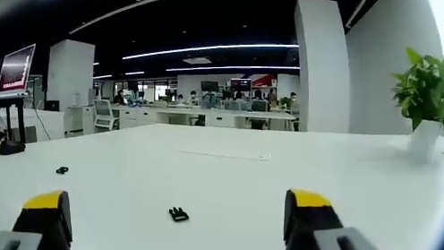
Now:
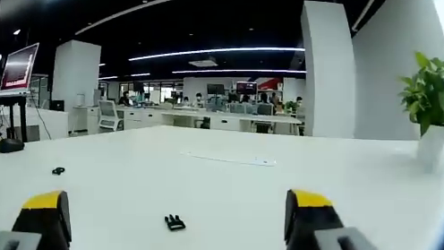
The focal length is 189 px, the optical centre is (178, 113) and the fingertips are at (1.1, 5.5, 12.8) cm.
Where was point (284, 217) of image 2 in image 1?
[283, 217]
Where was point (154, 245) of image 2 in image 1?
[159, 236]
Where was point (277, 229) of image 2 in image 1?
[278, 227]
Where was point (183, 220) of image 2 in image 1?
[186, 212]
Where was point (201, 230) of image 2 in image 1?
[203, 220]
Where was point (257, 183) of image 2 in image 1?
[254, 177]
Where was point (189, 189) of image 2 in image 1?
[189, 183]
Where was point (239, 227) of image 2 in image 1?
[239, 217]
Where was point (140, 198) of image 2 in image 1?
[142, 193]
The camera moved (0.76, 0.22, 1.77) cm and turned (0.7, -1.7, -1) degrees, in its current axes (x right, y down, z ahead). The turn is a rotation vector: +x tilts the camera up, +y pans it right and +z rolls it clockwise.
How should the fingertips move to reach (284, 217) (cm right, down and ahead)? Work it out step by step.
In image 1: (283, 217)
Lens distortion: too large to triangulate
Depth ≈ 20.3 cm
Right of the camera ≈ 14.7 cm
Down from the camera ≈ 14.4 cm
From the fingertips = (right, down, depth) - fingertips = (14.7, 14.4, 20.3) - (1.1, 5.5, 12.8) = (13.6, 8.9, 7.5) cm
Would the fingertips close on that exact spot? no
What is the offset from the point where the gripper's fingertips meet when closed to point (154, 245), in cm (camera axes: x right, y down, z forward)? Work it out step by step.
In image 1: (159, 236)
Lens distortion: too large to triangulate
Depth ≈ 16.4 cm
Right of the camera ≈ -2.5 cm
Down from the camera ≈ 14.1 cm
From the fingertips = (right, down, depth) - fingertips = (-2.5, 14.1, 16.4) - (1.1, 5.5, 12.8) = (-3.6, 8.6, 3.6) cm
Would the fingertips close on that exact spot? no
